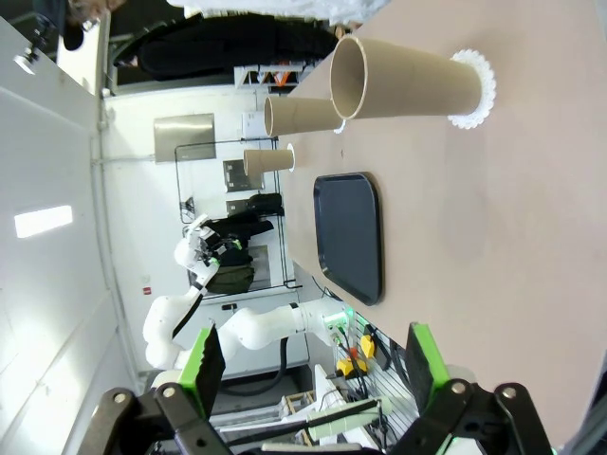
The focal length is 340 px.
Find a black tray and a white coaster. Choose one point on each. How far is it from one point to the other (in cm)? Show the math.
Black tray: pixel (346, 204), depth ≈ 73.7 cm
White coaster: pixel (470, 57), depth ≈ 33.2 cm
Difference in the image plane ≈ 17.3 cm
Depth difference = 73.7 - 33.2 = 40.5 cm
Distance = √(difference in the image plane² + depth difference²) = √(17.3² + 40.5²) = 44.0 cm
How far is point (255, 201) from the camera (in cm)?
433.1
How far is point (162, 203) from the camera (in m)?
4.245
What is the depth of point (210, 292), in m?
4.286
